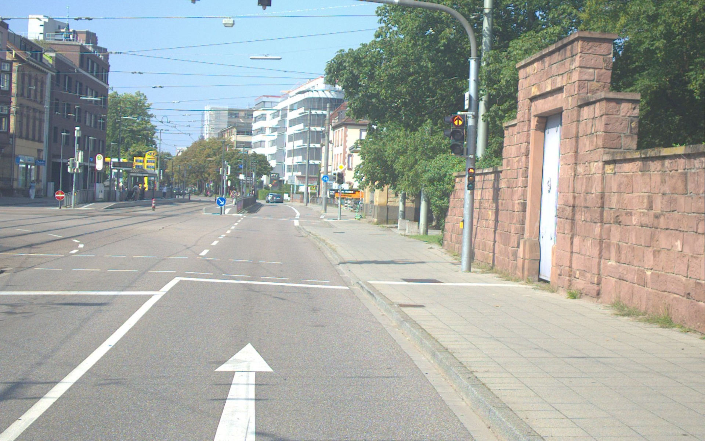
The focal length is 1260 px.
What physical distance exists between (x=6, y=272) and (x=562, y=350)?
40.6 feet

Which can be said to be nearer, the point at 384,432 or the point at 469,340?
the point at 384,432

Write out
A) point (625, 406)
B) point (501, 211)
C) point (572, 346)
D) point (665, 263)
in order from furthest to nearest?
point (501, 211)
point (665, 263)
point (572, 346)
point (625, 406)

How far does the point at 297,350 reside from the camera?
1208 centimetres

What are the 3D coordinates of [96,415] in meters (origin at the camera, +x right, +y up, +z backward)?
(-1.74, -1.35, -8.60)

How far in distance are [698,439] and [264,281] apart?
13.8 meters

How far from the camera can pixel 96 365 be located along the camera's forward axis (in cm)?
1083

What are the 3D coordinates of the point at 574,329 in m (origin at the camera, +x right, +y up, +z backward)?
(2.38, -1.20, -13.37)

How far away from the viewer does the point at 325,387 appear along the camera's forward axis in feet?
32.5

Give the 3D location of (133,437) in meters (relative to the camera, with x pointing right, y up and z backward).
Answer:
(-1.35, -1.37, -7.85)

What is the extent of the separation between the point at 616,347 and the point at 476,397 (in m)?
3.04

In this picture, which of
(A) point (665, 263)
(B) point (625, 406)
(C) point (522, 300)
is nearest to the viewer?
(B) point (625, 406)

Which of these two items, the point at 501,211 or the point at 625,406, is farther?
the point at 501,211

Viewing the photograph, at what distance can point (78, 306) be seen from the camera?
15730mm

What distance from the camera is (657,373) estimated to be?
10173 millimetres

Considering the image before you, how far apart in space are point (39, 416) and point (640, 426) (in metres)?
3.95

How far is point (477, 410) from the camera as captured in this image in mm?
9115

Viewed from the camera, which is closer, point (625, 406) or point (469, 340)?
point (625, 406)

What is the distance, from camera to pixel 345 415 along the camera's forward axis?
28.8 ft

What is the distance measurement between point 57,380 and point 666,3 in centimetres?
1708

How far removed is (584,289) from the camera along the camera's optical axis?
18.1 m

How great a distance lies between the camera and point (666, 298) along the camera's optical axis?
14627mm

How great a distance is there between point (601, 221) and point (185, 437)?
425 inches
